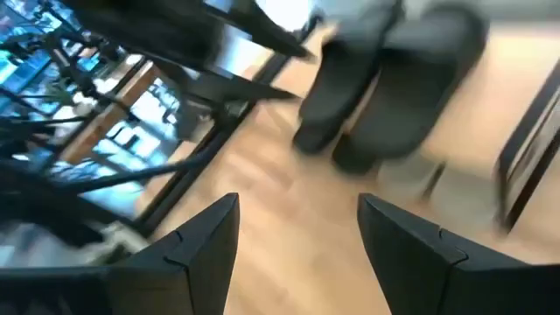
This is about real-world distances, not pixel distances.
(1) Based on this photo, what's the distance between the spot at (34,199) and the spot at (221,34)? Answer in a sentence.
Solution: distance from the spot at (34,199) to the spot at (221,34) is roughly 22.7 inches
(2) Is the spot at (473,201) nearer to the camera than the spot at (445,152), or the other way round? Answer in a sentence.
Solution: For the spot at (445,152) versus the spot at (473,201), closer to the camera is the spot at (445,152).
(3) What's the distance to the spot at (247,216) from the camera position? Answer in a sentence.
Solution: The depth at the spot at (247,216) is 23.7 inches.
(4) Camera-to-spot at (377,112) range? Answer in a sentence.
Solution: The distance from the camera to the spot at (377,112) comes out to 14.5 inches.
